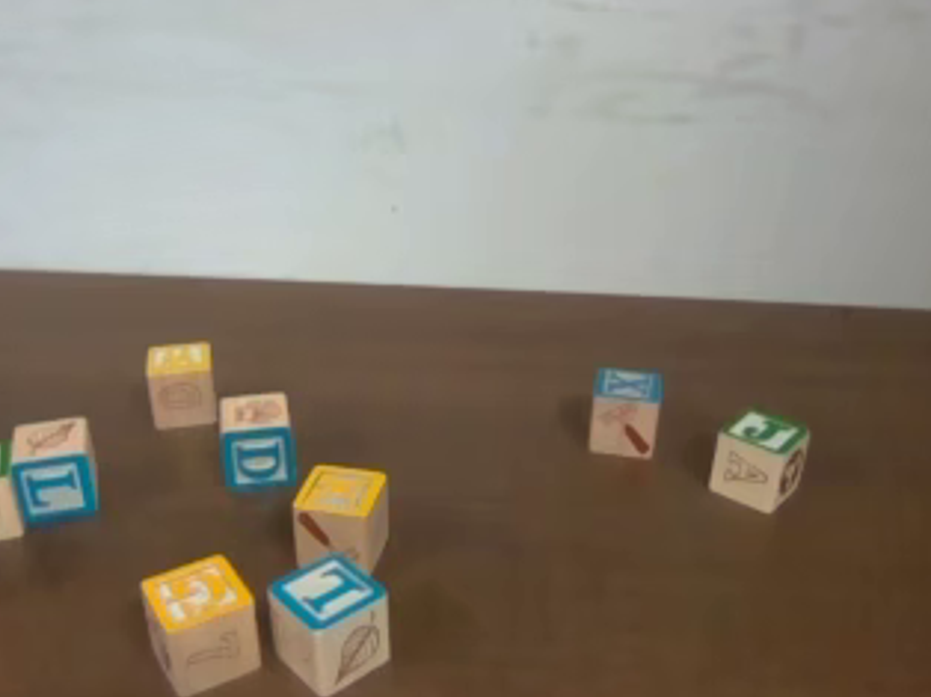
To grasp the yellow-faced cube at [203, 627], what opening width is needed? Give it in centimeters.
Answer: 3.5 centimeters.
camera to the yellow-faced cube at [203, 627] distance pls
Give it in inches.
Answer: 12.5 inches.
